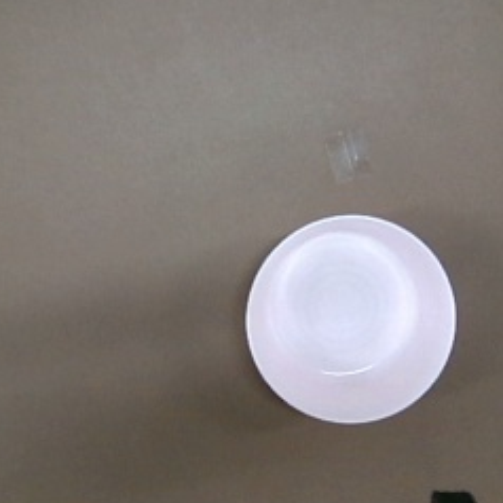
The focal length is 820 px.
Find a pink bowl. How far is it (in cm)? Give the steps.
Position in the image: (354, 322)
Edges: (269, 387), (431, 252)
Span in the image = √((431 − 269)² + (387 − 252)²) = 211 px
Physical span ≈ 12.5 cm
Depth = focal length × physical span ÷ span in the image = 820 × 12.5 ÷ 211 = 48.6 cm
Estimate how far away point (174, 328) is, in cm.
50.5
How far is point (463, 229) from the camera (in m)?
0.51
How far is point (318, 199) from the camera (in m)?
0.51
